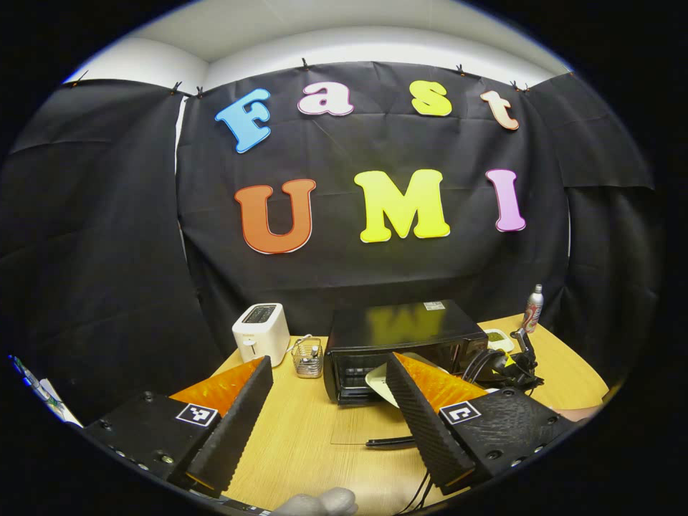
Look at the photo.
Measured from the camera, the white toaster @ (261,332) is 0.51 meters away.
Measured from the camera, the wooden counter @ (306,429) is 0.33 meters away.
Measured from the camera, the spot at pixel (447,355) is 0.36 meters away.
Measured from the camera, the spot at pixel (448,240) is 0.76 meters away.
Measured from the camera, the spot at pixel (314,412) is 0.38 meters away.
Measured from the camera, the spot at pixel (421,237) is 0.77 meters away.
